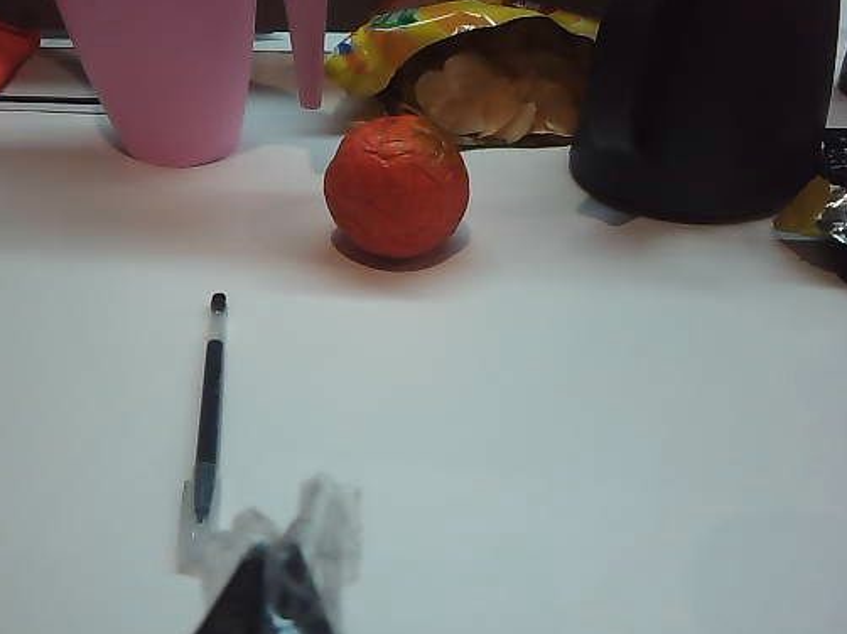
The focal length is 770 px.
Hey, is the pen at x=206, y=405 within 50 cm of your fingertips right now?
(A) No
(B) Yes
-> B
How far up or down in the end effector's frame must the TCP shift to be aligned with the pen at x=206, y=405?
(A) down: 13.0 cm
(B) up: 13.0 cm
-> A
